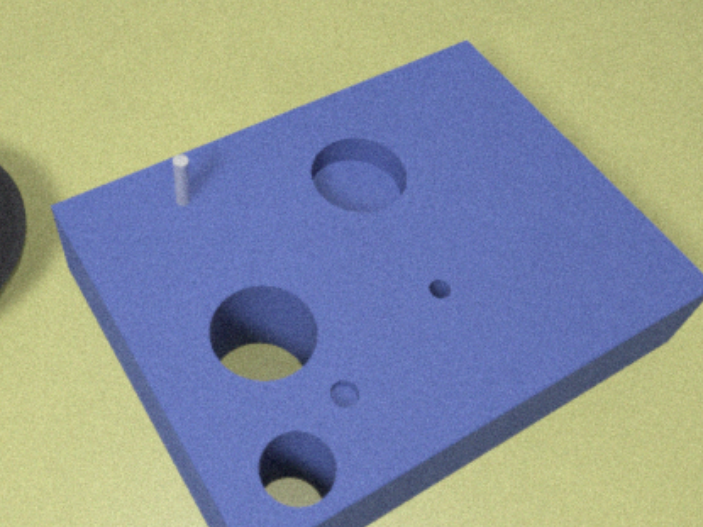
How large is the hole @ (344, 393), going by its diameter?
0.9 cm.
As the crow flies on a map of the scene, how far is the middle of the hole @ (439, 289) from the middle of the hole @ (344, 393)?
5.1 cm.
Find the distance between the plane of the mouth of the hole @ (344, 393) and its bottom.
0.4 cm.
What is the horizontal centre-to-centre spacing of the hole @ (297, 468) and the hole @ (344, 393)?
2.8 cm.
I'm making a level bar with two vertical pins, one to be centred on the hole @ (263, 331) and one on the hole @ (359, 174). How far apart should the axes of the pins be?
7.5 cm.
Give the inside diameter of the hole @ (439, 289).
0.7 cm.
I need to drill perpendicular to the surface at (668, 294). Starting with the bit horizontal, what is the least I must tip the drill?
90°.
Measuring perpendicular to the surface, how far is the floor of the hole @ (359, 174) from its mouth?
1.3 cm.
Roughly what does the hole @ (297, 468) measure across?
2.3 cm.
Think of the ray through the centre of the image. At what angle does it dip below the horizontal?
55°.
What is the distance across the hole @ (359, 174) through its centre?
3.5 cm.
